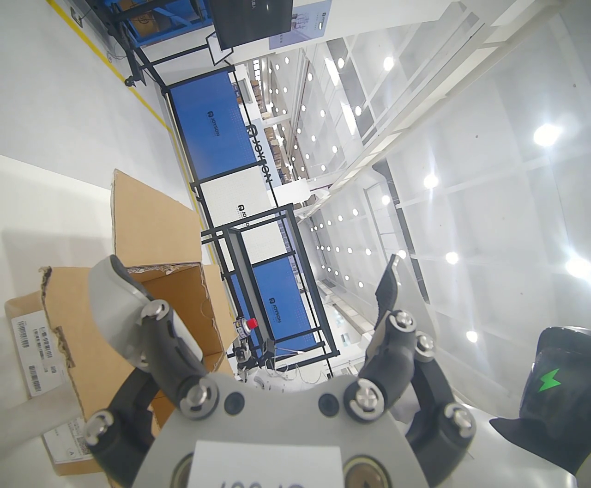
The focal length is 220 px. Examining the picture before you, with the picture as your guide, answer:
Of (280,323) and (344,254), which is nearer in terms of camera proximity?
(280,323)

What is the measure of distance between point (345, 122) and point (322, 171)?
1.531 m

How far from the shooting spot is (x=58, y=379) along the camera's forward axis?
24.6 cm

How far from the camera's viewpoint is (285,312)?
329.8 centimetres

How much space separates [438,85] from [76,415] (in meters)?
5.140

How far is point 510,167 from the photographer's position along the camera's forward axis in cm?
329.6

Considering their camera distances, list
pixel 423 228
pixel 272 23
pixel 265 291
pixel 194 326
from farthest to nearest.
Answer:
1. pixel 423 228
2. pixel 265 291
3. pixel 272 23
4. pixel 194 326

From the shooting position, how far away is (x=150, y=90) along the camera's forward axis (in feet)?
8.816

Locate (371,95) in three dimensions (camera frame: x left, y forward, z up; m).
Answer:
(-1.817, 4.344, 3.097)

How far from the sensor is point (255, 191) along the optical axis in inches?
125.47

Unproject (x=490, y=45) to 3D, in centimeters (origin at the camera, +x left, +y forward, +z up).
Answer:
(-311.3, 287.6, 303.4)

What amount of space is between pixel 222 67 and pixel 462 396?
7.358 m

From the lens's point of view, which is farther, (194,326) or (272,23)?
(272,23)

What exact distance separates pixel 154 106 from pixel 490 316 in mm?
6398

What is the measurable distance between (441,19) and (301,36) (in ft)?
7.358

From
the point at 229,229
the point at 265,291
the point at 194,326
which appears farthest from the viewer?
the point at 265,291

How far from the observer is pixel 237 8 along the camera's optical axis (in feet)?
6.221

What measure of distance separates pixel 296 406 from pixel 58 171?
1603mm

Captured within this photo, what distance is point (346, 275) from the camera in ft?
23.129

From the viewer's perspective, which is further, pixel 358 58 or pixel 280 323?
pixel 358 58

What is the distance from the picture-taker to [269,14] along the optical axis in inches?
81.16

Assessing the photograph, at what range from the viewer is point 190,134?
316.4cm

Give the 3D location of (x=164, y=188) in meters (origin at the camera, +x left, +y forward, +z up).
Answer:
(1.260, 2.324, 0.634)
